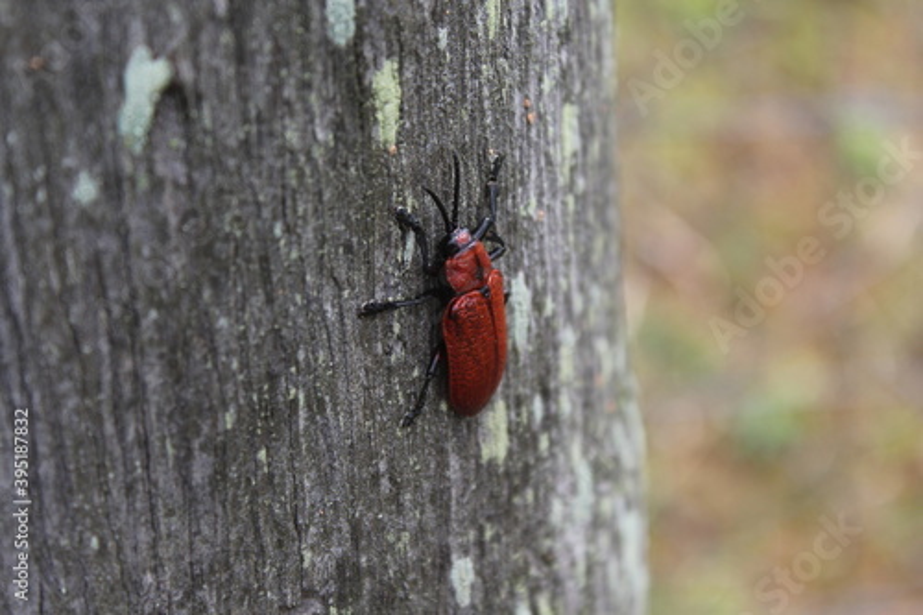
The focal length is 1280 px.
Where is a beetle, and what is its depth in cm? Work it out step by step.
Location: (460, 301)
Opposite edges: (456, 156), (462, 414)
Size in the image = √((462 - 456)² + (414 - 156)²) = 258 px
Physical size ≈ 2.1 cm
Distance = focal length · physical size / size in the image = 1280 · 2.1 / 258 = 10.4 cm
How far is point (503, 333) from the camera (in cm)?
10.7
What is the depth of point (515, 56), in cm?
9.9
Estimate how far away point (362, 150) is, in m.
0.09
